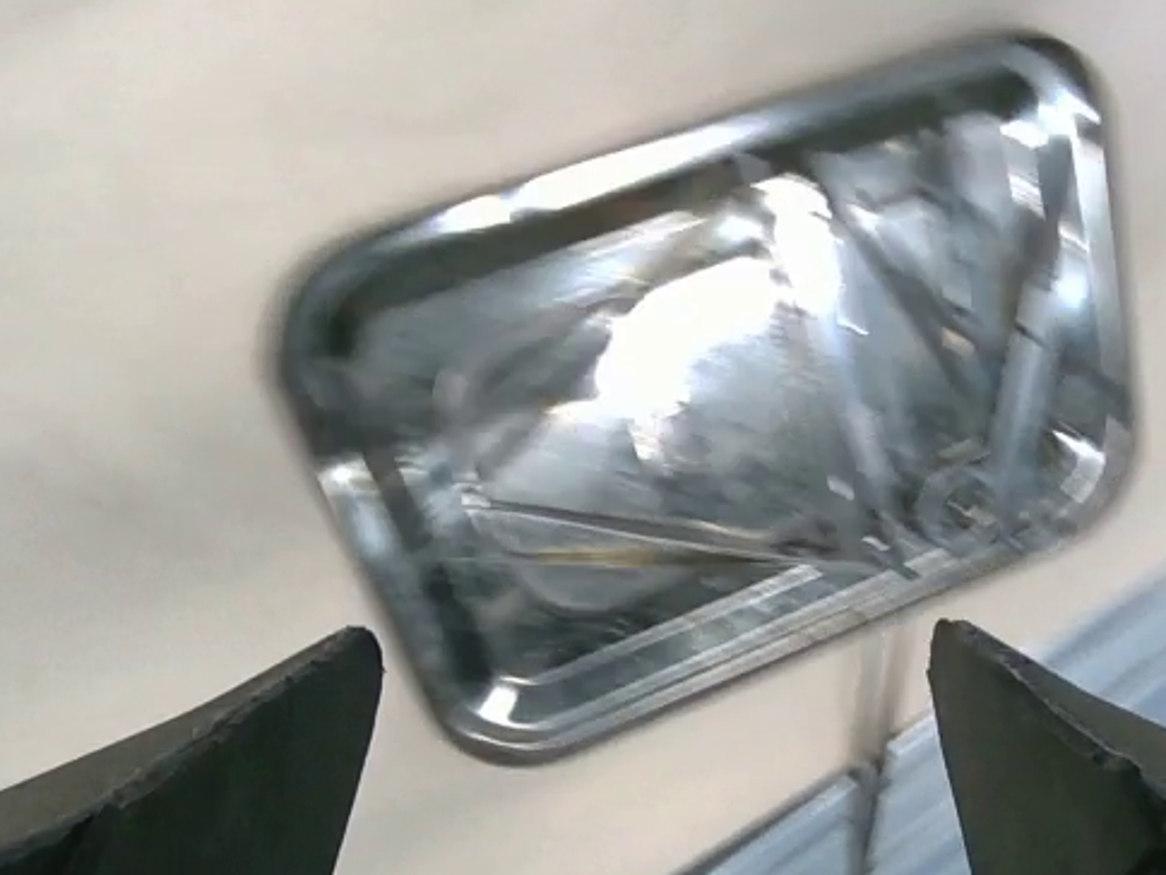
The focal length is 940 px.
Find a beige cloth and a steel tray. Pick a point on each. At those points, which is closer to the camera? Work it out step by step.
Beige cloth: pixel (181, 87), depth ≈ 21.7 cm
Steel tray: pixel (669, 405), depth ≈ 27.7 cm
Comparison: 21.7 < 27.7
Closer: beige cloth
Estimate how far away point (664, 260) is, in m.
0.263
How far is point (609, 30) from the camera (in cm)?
24.1
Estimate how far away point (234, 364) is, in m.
0.239
